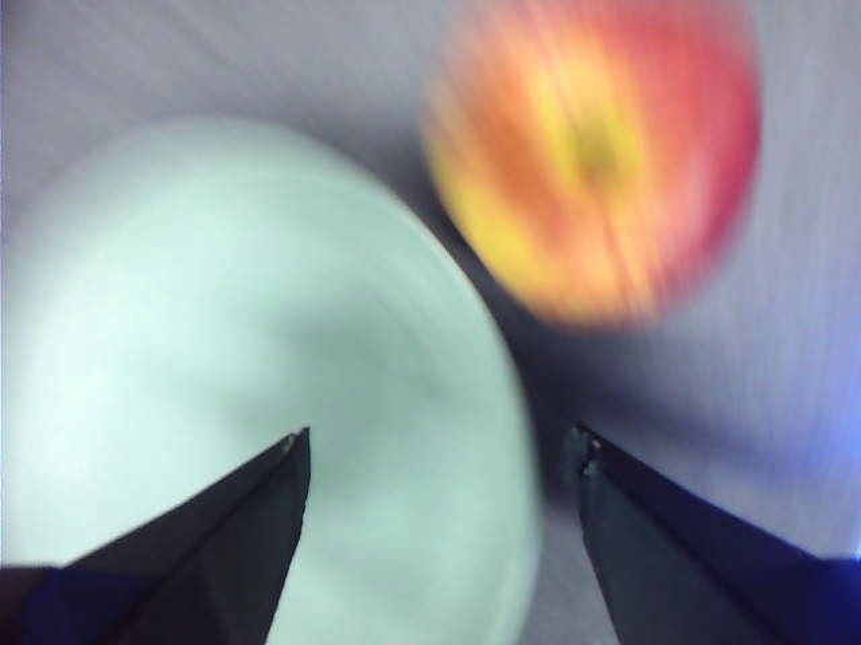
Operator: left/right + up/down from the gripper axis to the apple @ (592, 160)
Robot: right 1.2 inches, up 2.3 inches
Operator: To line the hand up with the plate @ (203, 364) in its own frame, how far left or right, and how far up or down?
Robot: left 3.4 inches, down 0.8 inches
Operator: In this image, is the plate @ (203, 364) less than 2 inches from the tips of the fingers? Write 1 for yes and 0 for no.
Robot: 0
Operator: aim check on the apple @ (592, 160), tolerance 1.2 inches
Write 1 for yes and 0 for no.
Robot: 0
